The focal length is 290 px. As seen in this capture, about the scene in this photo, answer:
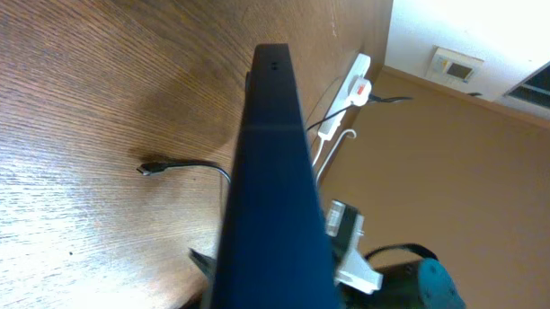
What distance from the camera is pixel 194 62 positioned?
0.723 ft

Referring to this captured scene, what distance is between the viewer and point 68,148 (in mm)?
166

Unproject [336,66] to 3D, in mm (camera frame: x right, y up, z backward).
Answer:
(115, 164, -546)

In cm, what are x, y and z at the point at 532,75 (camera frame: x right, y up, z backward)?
(64.7, 20.0, -72.4)

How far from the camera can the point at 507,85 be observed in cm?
80.7

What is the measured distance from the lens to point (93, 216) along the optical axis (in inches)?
8.05

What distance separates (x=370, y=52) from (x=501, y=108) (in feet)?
1.726

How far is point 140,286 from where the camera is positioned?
30.7 centimetres

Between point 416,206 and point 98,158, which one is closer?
point 98,158

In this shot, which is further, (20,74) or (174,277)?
(174,277)

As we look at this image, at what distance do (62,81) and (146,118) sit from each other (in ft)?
0.204

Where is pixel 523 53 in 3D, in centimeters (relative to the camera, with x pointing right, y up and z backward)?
(56.7, 23.1, -65.8)

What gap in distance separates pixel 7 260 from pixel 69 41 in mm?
129

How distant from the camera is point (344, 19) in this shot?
18.25 inches

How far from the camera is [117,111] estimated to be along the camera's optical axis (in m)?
0.182

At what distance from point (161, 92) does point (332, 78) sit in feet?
1.345

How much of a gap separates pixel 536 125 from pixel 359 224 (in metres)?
1.003

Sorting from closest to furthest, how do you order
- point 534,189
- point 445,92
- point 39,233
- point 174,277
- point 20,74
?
point 20,74, point 39,233, point 174,277, point 534,189, point 445,92

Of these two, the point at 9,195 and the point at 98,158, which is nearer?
the point at 9,195

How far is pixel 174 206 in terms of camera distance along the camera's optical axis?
29.0 centimetres

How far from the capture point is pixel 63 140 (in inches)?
6.32

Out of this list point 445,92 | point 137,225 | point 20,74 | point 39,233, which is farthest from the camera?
point 445,92

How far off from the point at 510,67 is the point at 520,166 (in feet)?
1.117
